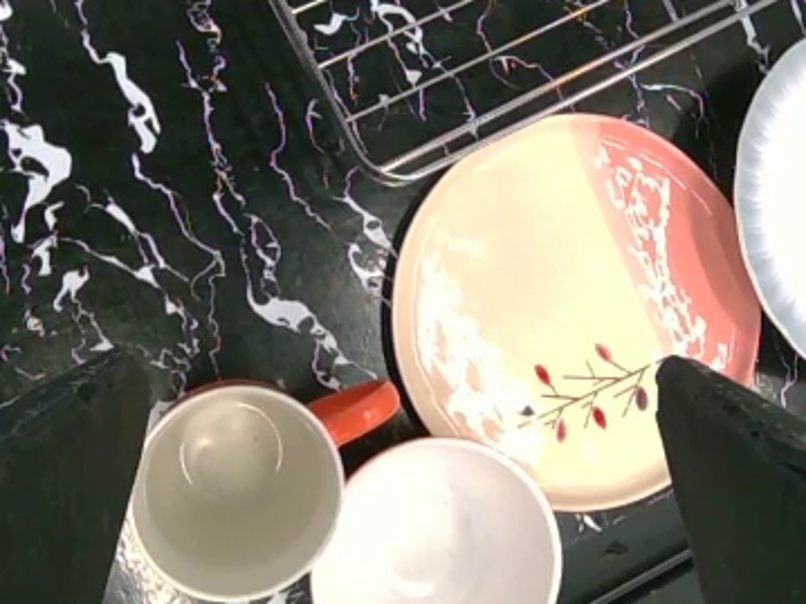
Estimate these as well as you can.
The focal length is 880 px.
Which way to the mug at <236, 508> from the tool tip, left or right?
Left for the mug at <236, 508>.
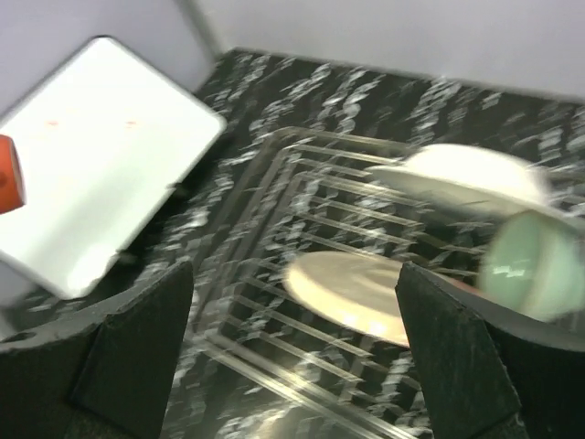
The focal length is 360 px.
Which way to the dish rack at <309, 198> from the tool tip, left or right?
Right for the dish rack.
